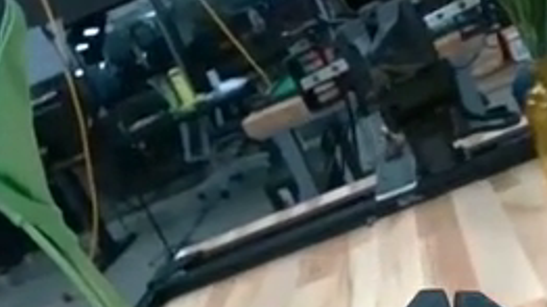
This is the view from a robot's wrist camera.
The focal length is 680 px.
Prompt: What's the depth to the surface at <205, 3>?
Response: Around 4.90 m.

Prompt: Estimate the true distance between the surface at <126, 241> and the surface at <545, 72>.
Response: roughly 4.74 m

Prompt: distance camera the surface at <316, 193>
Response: About 2.20 m from the camera.

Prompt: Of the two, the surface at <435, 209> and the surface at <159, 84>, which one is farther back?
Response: The surface at <159, 84> is further away.

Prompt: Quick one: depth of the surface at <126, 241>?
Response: It's 5.08 m away.

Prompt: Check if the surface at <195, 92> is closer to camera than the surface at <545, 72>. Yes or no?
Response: No

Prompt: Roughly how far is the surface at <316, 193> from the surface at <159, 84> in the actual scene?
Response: 2.72 m

